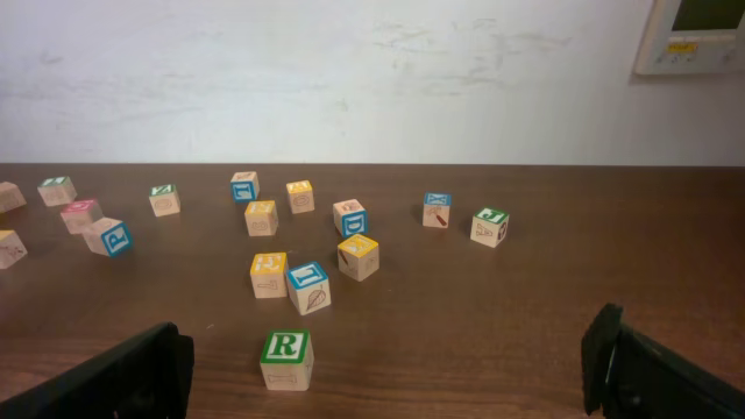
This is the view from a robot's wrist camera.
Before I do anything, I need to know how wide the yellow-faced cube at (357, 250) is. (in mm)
Measured across, the yellow-faced cube at (357, 250) comes to 39 millimeters.
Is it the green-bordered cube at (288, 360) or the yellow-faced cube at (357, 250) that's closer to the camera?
Looking at the green-bordered cube at (288, 360) and the yellow-faced cube at (357, 250), what sits nearer the lens is the green-bordered cube.
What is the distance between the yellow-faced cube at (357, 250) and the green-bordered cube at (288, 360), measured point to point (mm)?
The distance of the yellow-faced cube at (357, 250) from the green-bordered cube at (288, 360) is about 134 millimeters.
